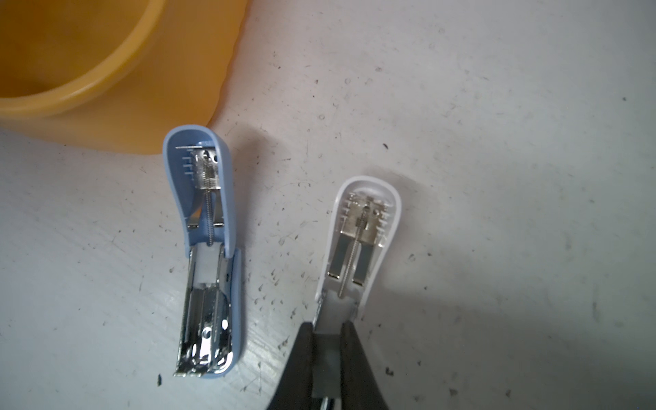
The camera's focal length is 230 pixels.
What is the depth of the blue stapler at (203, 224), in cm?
10.0
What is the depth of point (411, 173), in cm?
13.4
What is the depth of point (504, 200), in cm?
12.8
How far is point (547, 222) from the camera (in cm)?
12.4
